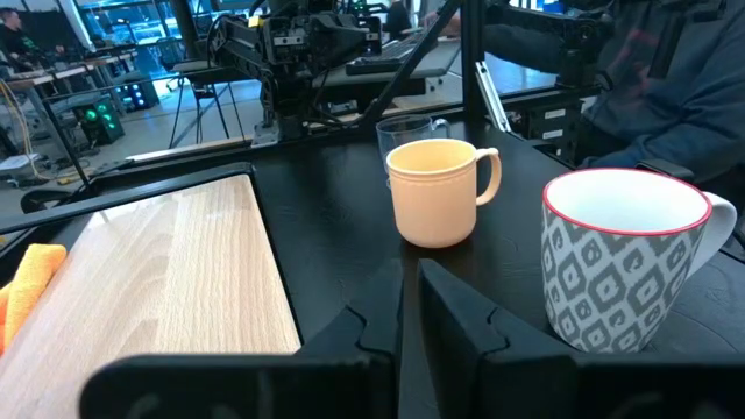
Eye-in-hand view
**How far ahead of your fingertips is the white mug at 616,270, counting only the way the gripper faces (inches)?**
3.6 inches

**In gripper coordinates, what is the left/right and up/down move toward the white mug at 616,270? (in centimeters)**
Right by 12.6 centimeters / down by 4.7 centimeters

